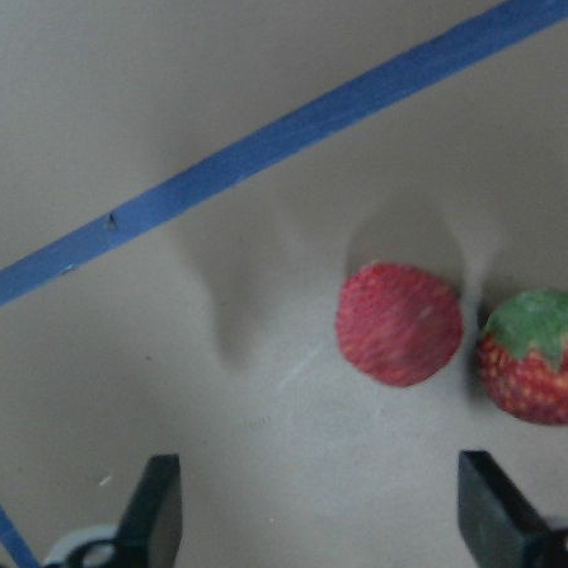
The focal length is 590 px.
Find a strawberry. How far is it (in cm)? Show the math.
Location: (548, 348)
Opposite edges: (549, 290), (549, 423)
Size in the image = 423 - 290 = 133 px
Actual size: about 3.0 cm
Depth = focal length * actual size / size in the image = 590 * 3.0 / 133 = 13.3 cm
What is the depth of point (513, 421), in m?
0.163
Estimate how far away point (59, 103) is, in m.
0.163
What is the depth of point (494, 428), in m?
0.165
